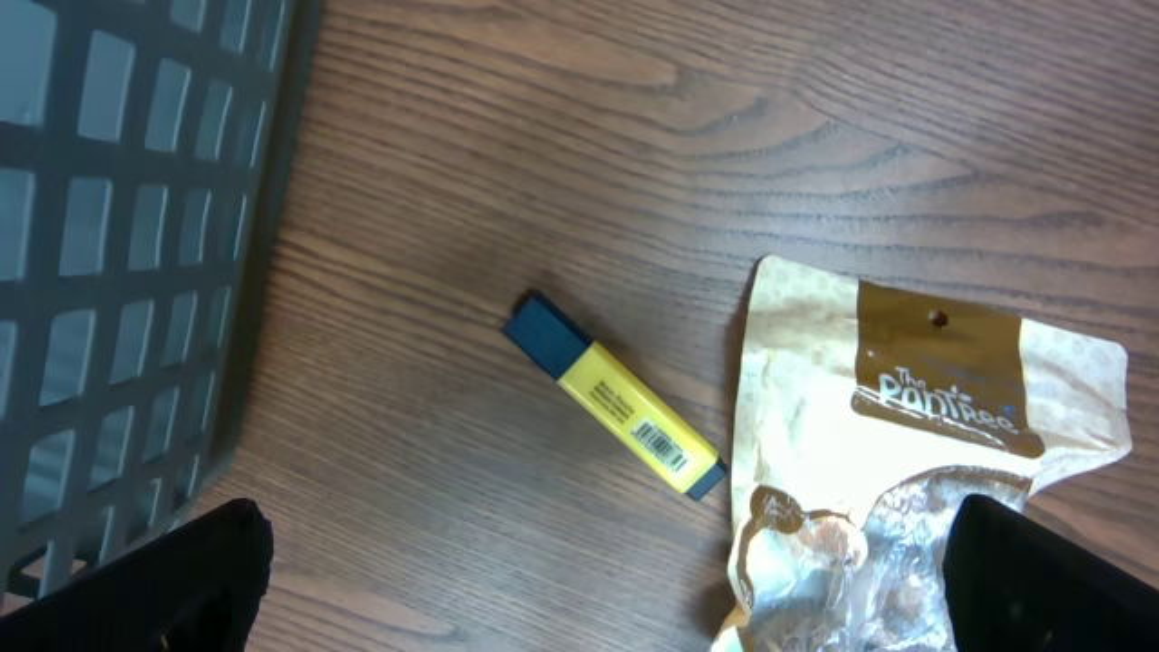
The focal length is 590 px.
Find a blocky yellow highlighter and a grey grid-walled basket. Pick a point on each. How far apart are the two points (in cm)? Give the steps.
Blocky yellow highlighter: pixel (569, 355), depth ≈ 25.1 cm
Grey grid-walled basket: pixel (151, 84), depth ≈ 15.6 cm
Difference across the image ≈ 13.5 cm
Depth difference = 25.1 − 15.6 = 9.5 cm
Distance = √(difference across the image² + depth difference²) = √(13.5² + 9.5²) = 16.5 cm
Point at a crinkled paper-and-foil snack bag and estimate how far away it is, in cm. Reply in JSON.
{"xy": [924, 399], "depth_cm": 22.4}
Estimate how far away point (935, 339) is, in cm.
23.9
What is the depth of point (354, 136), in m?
0.263
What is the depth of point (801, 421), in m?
0.234
